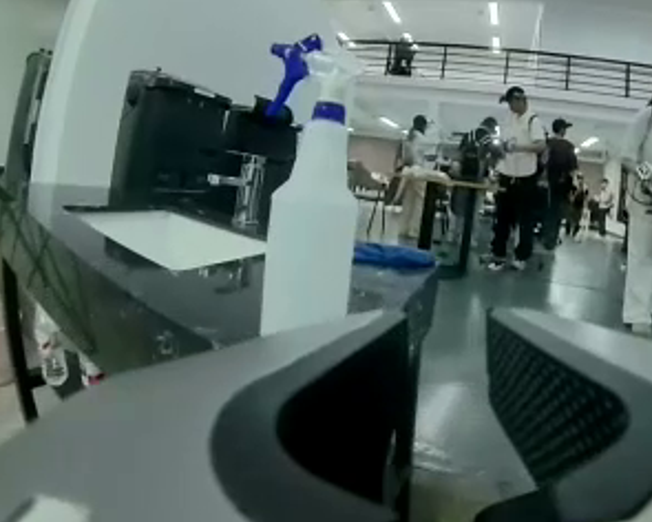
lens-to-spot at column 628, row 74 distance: 361 cm.
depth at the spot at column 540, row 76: 453 cm.
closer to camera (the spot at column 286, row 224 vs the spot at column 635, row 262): The spot at column 286, row 224.
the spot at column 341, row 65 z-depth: 27 cm.
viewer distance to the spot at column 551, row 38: 420 cm.
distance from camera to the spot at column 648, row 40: 326 cm.
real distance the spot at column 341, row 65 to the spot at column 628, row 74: 690 cm.
